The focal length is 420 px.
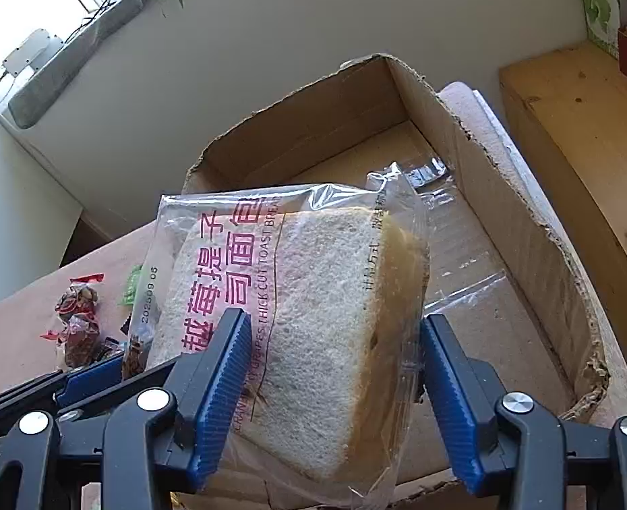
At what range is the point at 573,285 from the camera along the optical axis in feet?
0.40

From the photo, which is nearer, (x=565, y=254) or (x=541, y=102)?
(x=565, y=254)

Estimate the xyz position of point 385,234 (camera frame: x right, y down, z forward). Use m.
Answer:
(0.018, -0.005, 0.103)

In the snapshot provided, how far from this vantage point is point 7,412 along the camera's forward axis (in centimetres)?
12.9

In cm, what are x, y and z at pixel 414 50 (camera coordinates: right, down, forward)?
(17.5, -35.5, 64.8)

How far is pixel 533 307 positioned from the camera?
17.5 cm

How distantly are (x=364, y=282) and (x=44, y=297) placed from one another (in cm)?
50.4

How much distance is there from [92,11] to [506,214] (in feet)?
5.02

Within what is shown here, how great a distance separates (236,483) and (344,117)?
0.834 ft

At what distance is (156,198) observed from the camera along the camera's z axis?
0.88 meters

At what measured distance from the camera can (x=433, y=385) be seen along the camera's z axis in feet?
0.32

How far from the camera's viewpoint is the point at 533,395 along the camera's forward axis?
156 millimetres

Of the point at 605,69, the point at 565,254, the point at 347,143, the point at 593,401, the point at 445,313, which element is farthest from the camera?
the point at 605,69

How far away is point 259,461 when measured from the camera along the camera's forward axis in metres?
0.11

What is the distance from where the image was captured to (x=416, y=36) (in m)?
0.63

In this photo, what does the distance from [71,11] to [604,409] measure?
1.64m

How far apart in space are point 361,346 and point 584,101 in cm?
66.7

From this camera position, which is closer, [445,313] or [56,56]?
[445,313]

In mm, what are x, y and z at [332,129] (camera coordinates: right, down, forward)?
(14, -96, 307)

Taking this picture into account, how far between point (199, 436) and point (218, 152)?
0.870 ft

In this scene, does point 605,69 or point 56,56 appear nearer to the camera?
point 605,69

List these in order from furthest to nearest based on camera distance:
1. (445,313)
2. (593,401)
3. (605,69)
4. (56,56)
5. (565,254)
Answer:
(56,56) > (605,69) > (445,313) > (565,254) > (593,401)

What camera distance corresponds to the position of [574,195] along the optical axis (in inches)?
20.18
